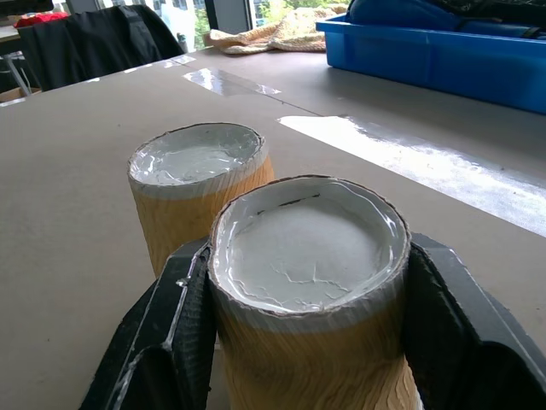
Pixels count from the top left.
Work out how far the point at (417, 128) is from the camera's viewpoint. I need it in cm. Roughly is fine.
I'd say 30 cm.
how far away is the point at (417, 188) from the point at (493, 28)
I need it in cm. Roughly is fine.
My estimate is 20 cm.
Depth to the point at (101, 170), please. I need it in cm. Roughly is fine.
About 31 cm from the camera.
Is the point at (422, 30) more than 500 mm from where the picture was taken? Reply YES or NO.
NO.
